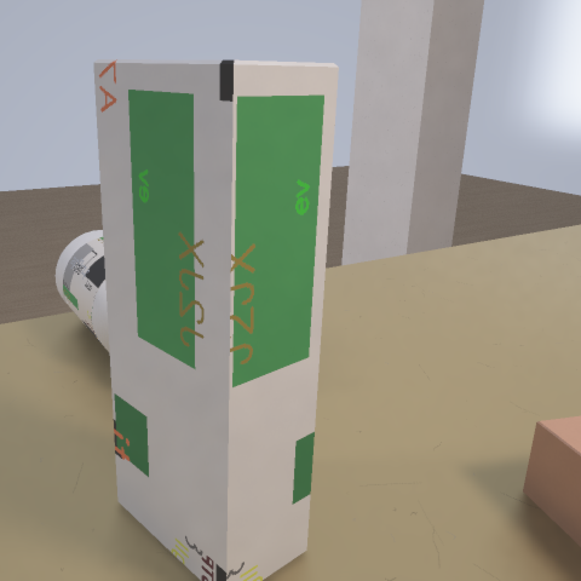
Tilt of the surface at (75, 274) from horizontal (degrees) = 62 deg
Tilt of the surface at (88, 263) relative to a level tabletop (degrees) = 42 deg
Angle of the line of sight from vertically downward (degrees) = 71 deg
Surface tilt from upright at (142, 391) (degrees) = 0 deg
